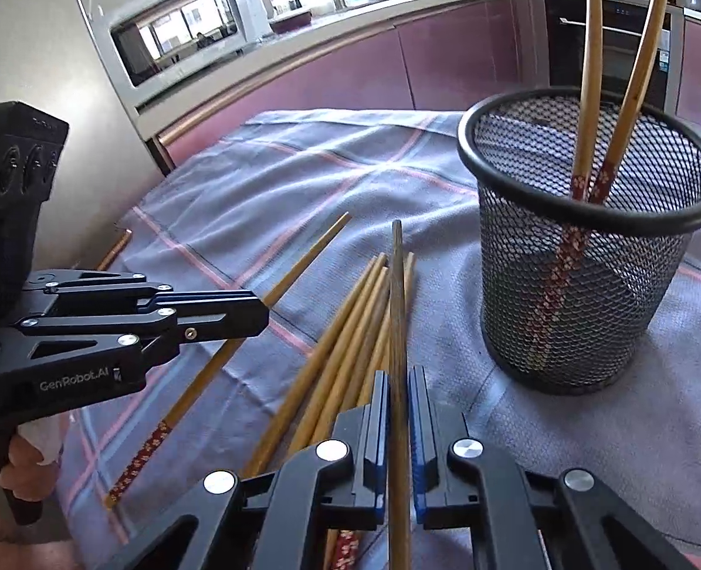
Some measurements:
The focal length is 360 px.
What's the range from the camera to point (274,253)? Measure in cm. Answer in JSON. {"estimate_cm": 24.4}
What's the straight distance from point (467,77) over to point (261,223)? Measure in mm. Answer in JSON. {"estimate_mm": 1315}
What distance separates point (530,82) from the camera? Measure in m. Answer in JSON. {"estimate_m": 1.751}
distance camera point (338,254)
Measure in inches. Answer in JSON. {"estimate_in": 8.8}
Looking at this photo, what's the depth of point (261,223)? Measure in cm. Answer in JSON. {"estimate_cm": 27.4}
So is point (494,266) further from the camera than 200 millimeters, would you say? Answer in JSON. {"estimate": false}
